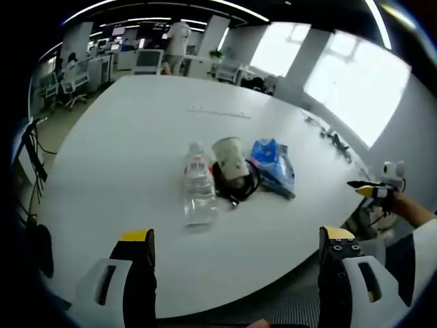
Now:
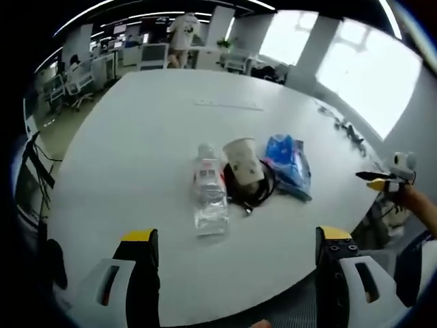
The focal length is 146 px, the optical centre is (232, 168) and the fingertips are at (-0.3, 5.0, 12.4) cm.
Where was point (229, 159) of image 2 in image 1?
[217, 157]
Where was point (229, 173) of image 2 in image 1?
[217, 170]
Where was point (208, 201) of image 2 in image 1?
[197, 191]
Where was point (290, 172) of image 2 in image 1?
[274, 171]
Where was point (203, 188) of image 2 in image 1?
[193, 180]
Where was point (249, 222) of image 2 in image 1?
[236, 214]
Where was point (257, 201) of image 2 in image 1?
[243, 195]
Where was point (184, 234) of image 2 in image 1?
[175, 223]
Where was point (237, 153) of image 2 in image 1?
[224, 150]
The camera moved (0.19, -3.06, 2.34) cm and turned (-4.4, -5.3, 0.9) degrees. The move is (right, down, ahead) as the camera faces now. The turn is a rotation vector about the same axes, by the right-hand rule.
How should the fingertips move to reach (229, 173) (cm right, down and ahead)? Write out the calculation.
Match in image 1: (217, 170)
Lens distortion: small
With the camera's turn undone = (217, 170) rotated by (4.4, 5.3, -0.9) degrees = (230, 159)
Shift in y = 159 - 173 = -14 px
Pixels from centre = 159 - 168 = -9 px
Depth = (focal length * move down - pixels from centre * move ahead) / shift = (146 * (-3.06) - (-9) * 2.34) / (-14) = (-446.76 - (-21.06)) / (-14) = -425.7 / (-14) = 30.4 cm
Right of the camera = (x - centre x) * depth / focal length = (229 - 232) * 30.4 / 146 = -0.6 cm
Down from the camera = (y - centre y) * depth / focal length = (173 - 168) * 30.4 / 146 = 1.0 cm
From the fingertips = (right, down, depth) - fingertips = (-0.6, 1.0, 30.4) - (-0.3, 5.0, 12.4) = (-0.3, -4.0, 18.0) cm
If I closed now, would that point be between the fingertips? no
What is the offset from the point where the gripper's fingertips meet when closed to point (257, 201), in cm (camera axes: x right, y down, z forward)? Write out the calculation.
Match in image 1: (243, 195)
Lens distortion: small
With the camera's turn undone = (243, 195) rotated by (4.4, 5.3, -0.9) degrees = (257, 183)
Shift in y = 183 - 201 = -18 px
Pixels from centre = 183 - 168 = 15 px
Depth = (focal length * move down - pixels from centre * move ahead) / shift = (146 * (-3.06) - 15 * 2.34) / (-18) = (-446.76 - 35.1) / (-18) = -481.86 / (-18) = 26.8 cm
Right of the camera ~ 4.8 cm
Down from the camera ~ 6.2 cm
From the fingertips = (right, down, depth) - fingertips = (4.8, 6.2, 26.8) - (-0.3, 5.0, 12.4) = (5.1, 1.2, 14.4) cm
If I closed now, would that point be between the fingertips? no
